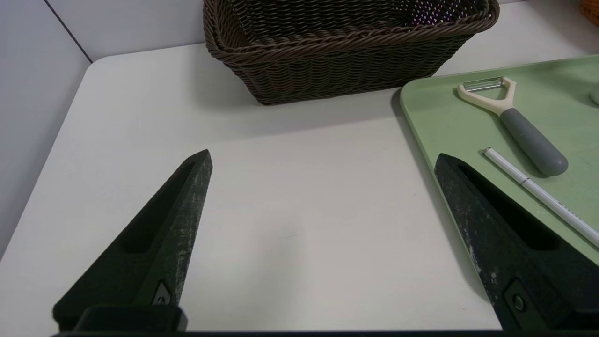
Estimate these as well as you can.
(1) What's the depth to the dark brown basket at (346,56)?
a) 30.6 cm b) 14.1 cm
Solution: a) 30.6 cm
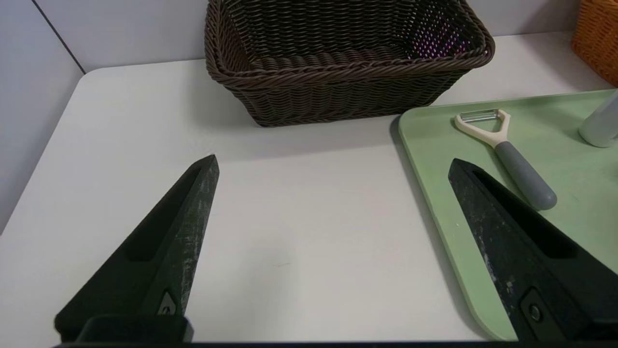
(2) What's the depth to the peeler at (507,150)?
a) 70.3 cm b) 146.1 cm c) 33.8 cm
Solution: c) 33.8 cm
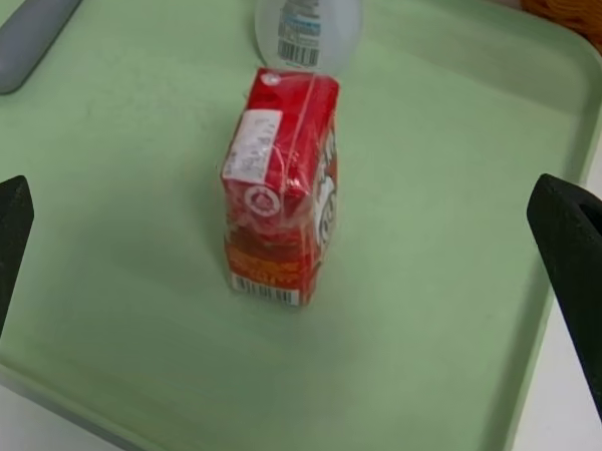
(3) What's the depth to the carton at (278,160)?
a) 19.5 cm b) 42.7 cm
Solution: a) 19.5 cm
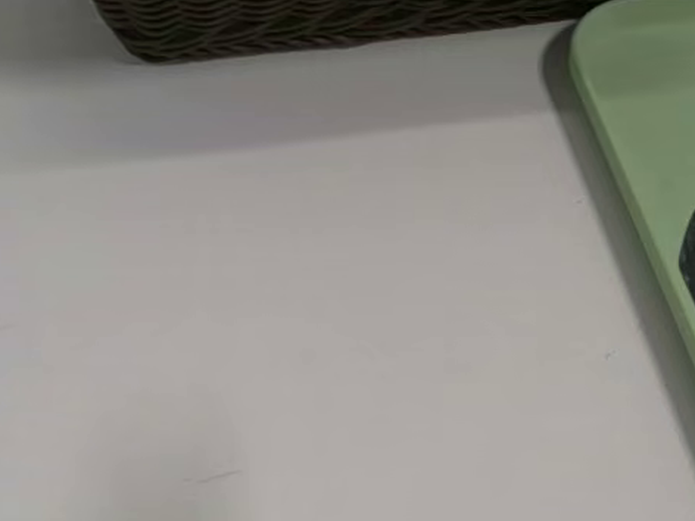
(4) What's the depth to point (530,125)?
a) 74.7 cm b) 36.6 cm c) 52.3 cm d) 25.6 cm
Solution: b) 36.6 cm
